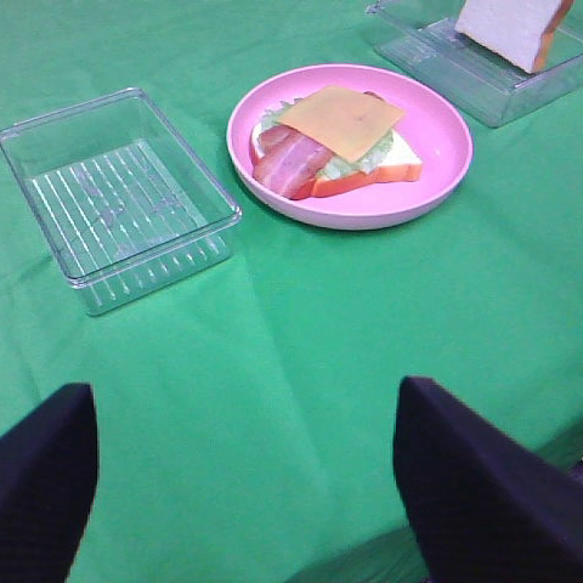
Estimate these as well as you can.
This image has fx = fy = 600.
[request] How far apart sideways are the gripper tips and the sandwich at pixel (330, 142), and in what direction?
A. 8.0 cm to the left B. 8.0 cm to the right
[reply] B. 8.0 cm to the right
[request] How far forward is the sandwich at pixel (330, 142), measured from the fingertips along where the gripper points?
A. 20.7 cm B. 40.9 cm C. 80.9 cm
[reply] B. 40.9 cm
